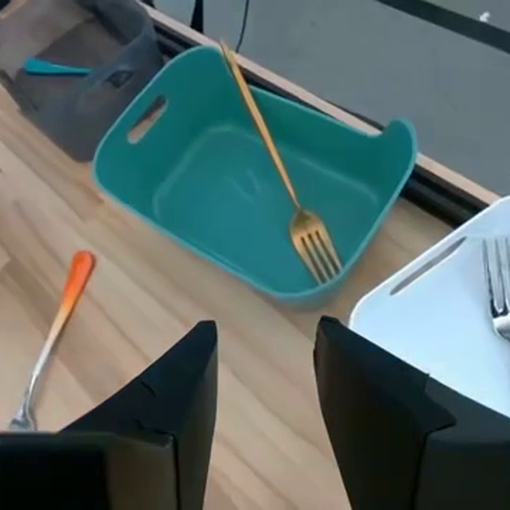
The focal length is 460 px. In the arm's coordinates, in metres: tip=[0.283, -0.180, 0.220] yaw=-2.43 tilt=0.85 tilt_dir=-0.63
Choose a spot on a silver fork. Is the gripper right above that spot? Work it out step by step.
Silver fork: pixel (509, 306)
Spot straight below the gripper: (330, 430)
Error right in the image ~ 0.119 m
Error up in the image ~ 0.069 m
Image right, in the arm's axes = (cos(yaw), sin(yaw)) = (cos(-2.43), sin(-2.43)) = (-0.757, -0.653)
Image up, in the arm's axes = (-sin(yaw), cos(yaw)) = (0.653, -0.757)
Move = error right * image right + error up * image up = 0.119 * (-0.757, -0.653) + 0.069 * (0.653, -0.757) = (-0.045, -0.130) m
Target = tip + move = (0.283, -0.180) + (-0.045, -0.130) = (0.238, -0.310) m
Distance to move = sqrt((-0.045)**2 + (-0.130)**2) = 0.138 m
Lined up (within 0.02 m)? 0.138 >= 0.02, so no
